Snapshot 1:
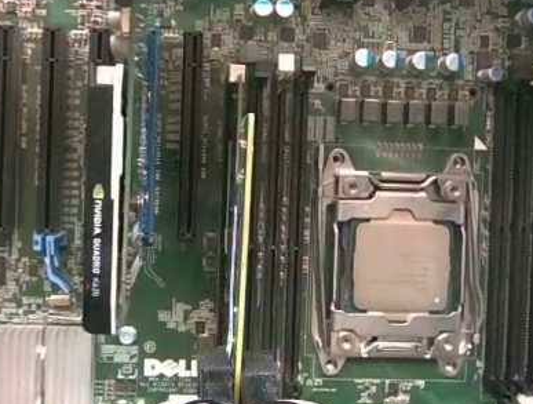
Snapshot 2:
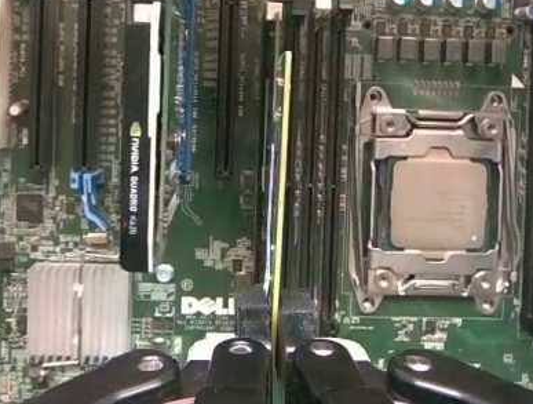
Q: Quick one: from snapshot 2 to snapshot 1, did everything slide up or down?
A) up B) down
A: B) down
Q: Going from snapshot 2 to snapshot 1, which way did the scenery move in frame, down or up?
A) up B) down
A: B) down
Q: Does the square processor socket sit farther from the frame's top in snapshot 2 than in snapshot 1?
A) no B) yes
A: A) no
